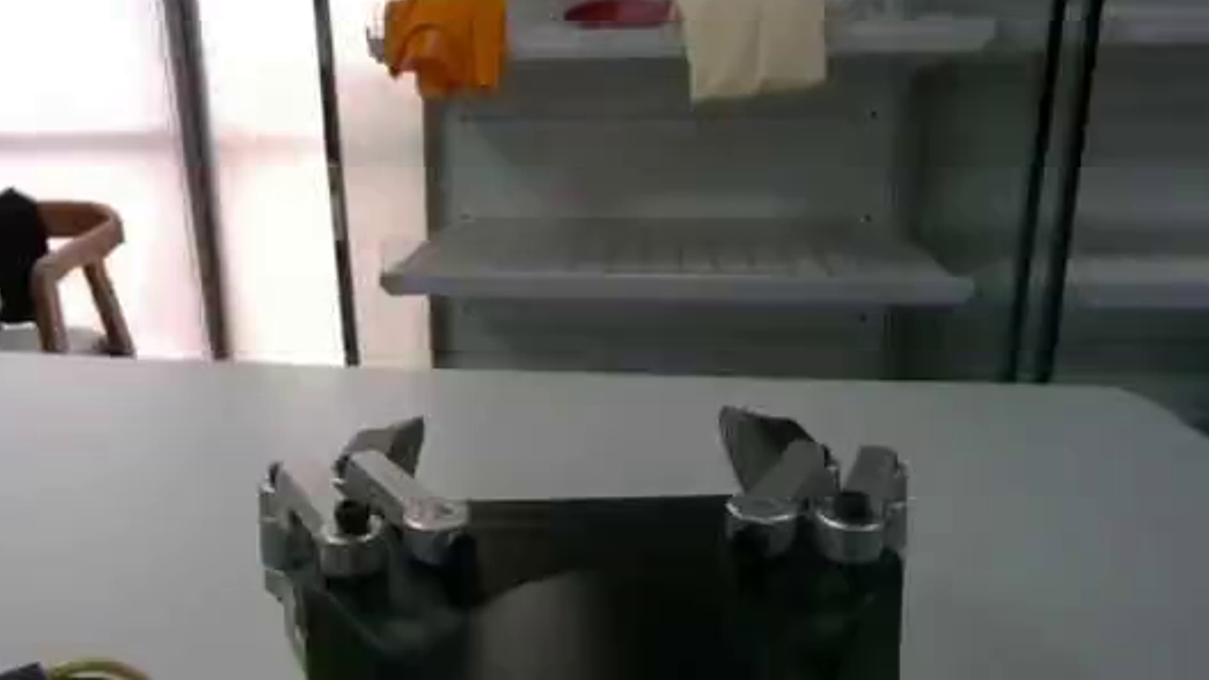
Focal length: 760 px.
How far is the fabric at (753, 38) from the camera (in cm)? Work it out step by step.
True span ≈ 18.8 cm
Opposite edges: (685, 45), (822, 31)
Span in pixels = √((822 - 685)² + (45 - 31)²) = 138 px
Distance from the camera = focal length × true span / span in pixels = 760 × 18.8 / 138 = 103.5 cm
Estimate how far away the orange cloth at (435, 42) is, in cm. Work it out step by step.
True span ≈ 18.3 cm
Opposite edges: (385, 42), (504, 42)
Span in pixels = 504 - 385 = 119 px
Distance from the camera = focal length × true span / span in pixels = 760 × 18.3 / 119 = 116.9 cm
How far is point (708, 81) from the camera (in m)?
1.073
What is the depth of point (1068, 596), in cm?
35.9
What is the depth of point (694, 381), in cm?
62.0
